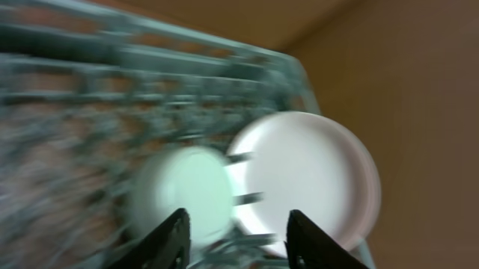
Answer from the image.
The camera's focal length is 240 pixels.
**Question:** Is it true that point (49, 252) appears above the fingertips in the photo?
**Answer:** no

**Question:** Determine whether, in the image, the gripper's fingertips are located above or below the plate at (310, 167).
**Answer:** below

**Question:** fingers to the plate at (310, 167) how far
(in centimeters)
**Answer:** approx. 24.5 cm

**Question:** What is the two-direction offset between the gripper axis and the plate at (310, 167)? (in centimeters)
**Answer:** right: 9.5 cm and down: 10.3 cm

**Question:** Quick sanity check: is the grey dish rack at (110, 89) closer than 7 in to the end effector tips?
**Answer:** no

